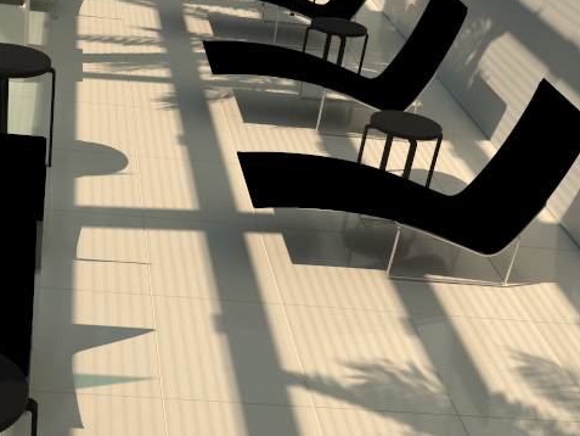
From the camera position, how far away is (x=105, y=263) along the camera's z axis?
6.81 metres

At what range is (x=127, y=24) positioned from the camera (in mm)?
11874

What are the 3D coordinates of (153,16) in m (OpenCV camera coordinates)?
(-1.53, -2.18, 12.34)

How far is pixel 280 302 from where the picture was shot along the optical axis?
6725 mm

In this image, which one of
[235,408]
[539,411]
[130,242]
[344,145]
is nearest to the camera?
[235,408]

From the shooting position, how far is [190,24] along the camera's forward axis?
12.2 m

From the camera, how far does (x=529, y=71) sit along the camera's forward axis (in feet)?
32.7

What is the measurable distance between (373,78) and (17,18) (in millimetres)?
3308

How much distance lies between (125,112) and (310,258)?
9.25ft

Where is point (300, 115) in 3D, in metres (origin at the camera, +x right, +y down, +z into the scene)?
(0.08, -0.90, 10.08)

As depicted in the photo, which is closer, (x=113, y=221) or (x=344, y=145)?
(x=113, y=221)

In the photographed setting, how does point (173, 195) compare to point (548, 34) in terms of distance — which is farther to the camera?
point (548, 34)

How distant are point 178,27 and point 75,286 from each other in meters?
6.11

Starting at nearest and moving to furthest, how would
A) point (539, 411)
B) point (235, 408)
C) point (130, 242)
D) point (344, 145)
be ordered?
point (235, 408) → point (539, 411) → point (130, 242) → point (344, 145)

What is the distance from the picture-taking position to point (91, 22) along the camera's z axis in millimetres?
11756

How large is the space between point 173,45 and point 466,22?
2960 millimetres

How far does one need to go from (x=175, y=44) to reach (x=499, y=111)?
3.41 m

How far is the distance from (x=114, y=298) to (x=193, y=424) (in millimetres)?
1328

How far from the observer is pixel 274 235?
7.62 m

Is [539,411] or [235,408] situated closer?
[235,408]

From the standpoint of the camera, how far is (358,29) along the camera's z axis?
36.0ft

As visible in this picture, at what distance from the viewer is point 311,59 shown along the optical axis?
10201 mm

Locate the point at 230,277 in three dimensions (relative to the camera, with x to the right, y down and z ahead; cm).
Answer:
(-38, 37, 693)
